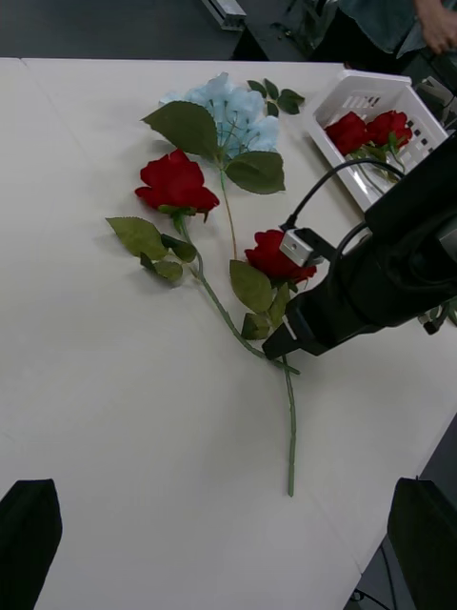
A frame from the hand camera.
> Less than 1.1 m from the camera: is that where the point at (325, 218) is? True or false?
true
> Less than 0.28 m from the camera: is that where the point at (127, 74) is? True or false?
false
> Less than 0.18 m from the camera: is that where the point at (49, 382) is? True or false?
false
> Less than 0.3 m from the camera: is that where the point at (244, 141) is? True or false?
false
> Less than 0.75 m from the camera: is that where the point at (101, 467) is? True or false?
true
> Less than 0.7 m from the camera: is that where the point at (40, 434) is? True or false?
true
